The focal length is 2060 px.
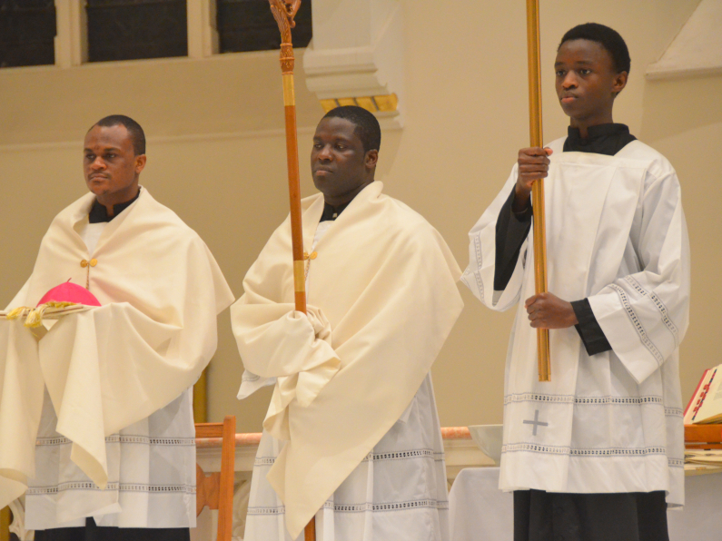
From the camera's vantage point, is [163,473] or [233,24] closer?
[163,473]

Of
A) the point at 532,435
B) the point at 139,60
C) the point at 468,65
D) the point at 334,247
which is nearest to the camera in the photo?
the point at 532,435

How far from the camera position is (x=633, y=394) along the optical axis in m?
6.31

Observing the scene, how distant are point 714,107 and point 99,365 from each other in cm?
699

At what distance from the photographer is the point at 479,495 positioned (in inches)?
303

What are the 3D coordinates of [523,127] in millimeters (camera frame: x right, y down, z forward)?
(1121, -986, 14180)

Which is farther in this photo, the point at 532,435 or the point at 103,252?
the point at 103,252

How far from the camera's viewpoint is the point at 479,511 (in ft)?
25.2

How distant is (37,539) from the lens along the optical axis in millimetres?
7835

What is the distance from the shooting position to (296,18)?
1731cm

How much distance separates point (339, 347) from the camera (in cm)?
700

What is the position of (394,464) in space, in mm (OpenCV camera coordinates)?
(113, 654, 6931)

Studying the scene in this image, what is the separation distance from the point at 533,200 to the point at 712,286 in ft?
23.5

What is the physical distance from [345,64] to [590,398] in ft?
23.3

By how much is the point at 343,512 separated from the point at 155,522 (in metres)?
1.13

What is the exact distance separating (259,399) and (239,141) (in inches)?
84.8

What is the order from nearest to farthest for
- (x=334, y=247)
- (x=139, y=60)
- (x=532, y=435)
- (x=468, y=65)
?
(x=532, y=435) → (x=334, y=247) → (x=468, y=65) → (x=139, y=60)

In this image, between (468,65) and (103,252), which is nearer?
(103,252)

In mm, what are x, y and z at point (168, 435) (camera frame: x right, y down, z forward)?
(-753, 645, 8034)

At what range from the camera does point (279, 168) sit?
16.6 m

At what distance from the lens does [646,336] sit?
6.33 meters

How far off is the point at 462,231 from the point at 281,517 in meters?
7.43

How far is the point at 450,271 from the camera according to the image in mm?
7456
